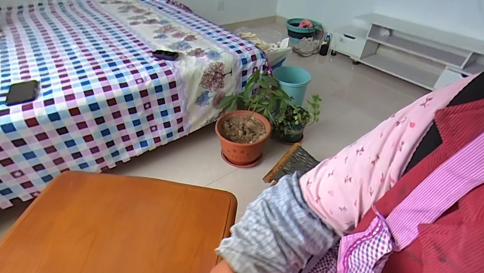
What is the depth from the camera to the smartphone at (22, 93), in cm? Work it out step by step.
Edge pixels: (6, 96), (39, 88)
Physical span across the line of sight ≈ 11.8 cm
Span in pixels = √((39 − 6)² + (96 − 88)²) = 34 px
Focal length ≈ 240 px
Distance from the camera = focal length × physical span ÷ span in pixels = 240 × 11.8 ÷ 34 = 83.3 cm
